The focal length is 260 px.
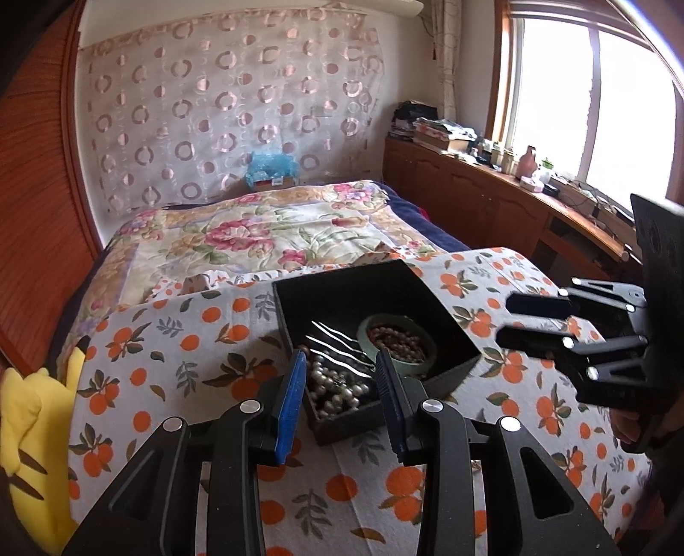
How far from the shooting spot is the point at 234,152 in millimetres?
1598

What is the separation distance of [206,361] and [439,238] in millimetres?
1000

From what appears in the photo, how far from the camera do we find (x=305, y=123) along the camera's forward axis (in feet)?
5.433

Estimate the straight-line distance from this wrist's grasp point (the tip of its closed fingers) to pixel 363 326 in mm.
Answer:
88

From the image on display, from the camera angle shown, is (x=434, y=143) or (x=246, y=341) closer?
(x=246, y=341)

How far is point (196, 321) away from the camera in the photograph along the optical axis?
24.5 centimetres

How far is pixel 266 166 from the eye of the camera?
1.720 m

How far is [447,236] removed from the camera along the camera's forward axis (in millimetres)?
1035

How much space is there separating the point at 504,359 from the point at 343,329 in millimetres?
173

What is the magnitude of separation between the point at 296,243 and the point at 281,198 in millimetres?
429

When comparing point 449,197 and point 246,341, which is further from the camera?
point 449,197

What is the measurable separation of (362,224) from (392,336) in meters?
0.889

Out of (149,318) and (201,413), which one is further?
(149,318)

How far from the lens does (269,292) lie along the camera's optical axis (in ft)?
0.931

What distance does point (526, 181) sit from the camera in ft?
3.376

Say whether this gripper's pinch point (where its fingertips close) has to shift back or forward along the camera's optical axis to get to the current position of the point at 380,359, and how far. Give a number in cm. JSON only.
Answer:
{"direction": "back", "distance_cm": 2.1}

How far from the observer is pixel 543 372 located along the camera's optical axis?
0.217 metres

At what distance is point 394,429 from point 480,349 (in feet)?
0.697

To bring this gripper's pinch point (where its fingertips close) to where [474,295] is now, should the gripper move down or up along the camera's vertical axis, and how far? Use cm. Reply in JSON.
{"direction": "up", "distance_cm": 2.9}

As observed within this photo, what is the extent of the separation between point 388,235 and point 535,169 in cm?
104.6

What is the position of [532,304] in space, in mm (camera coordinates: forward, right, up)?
(157, 140, -10)

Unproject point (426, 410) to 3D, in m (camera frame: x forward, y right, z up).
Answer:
(0.071, 0.026, -0.036)

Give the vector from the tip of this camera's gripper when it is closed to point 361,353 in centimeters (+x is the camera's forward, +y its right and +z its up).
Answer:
(7.1, 1.6, -1.4)

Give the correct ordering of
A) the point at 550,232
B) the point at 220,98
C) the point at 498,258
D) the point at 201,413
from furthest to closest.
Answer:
the point at 220,98
the point at 550,232
the point at 498,258
the point at 201,413

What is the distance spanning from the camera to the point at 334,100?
158.9 cm

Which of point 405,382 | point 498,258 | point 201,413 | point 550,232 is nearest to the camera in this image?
point 405,382

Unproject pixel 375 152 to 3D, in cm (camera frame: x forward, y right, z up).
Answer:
(197.5, 28.5, 116.1)
